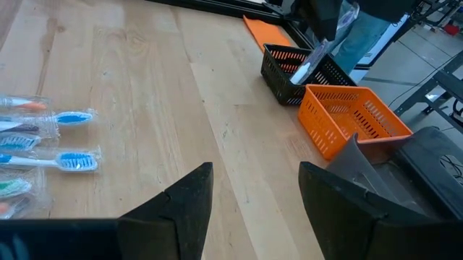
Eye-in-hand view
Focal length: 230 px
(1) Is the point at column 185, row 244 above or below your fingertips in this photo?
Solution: Below
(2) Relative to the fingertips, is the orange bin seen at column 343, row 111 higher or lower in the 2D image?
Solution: Higher
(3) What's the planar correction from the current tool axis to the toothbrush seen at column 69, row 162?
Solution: Left: 0.153 m and down: 0.041 m
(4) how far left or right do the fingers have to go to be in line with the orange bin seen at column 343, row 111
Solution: Right: 0.192 m
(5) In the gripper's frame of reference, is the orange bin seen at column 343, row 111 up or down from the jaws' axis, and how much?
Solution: Down: 0.062 m
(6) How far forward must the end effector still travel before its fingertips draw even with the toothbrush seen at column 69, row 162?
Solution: 0.084 m
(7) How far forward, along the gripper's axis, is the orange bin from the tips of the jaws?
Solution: 0.318 m
